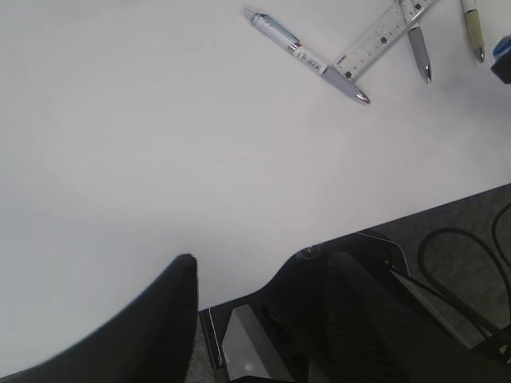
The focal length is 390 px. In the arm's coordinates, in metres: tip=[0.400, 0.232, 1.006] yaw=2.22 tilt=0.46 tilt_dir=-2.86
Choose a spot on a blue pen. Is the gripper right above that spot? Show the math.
Blue pen: at (306, 57)
Spot straight below the gripper: (212, 229)
Offset right in the picture ≈ 0.087 m
Offset up in the picture ≈ 0.163 m
Picture right, in the arm's axes = (cos(yaw), sin(yaw)) = (cos(2.22), sin(2.22)) = (-0.605, 0.797)
Picture up, in the arm's axes = (-sin(yaw), cos(yaw)) = (-0.797, -0.605)
Move = offset right × picture right + offset up × picture up = 0.087 × (-0.605, 0.797) + 0.163 × (-0.797, -0.605) = (-0.183, -0.029) m
Target = tip + move = (0.400, 0.232) + (-0.183, -0.029) = (0.217, 0.203) m
Length of the move = √((-0.183)² + (-0.029)²) = 0.185 m
Lined up (within 0.02 m)? 0.185 ≥ 0.02, so no
